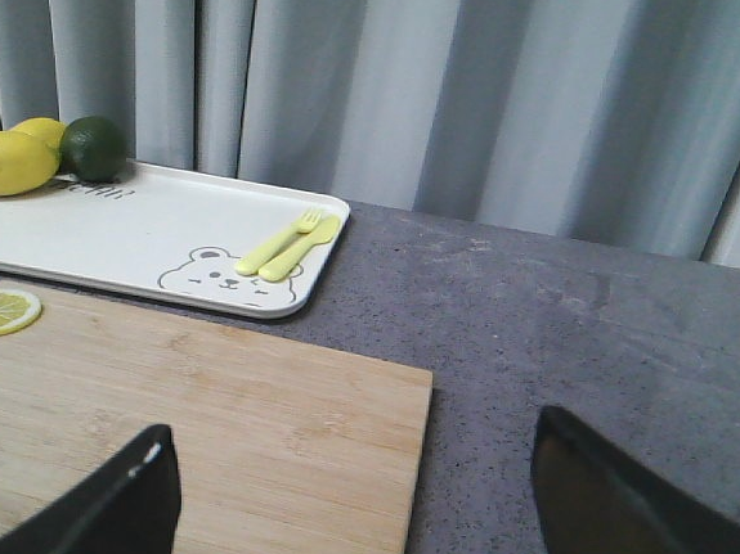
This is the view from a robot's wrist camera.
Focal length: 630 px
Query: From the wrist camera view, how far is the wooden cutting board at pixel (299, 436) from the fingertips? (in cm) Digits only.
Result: 25.1
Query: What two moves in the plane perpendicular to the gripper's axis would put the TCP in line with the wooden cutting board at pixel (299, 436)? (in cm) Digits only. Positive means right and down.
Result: [-3.3, 13.4]
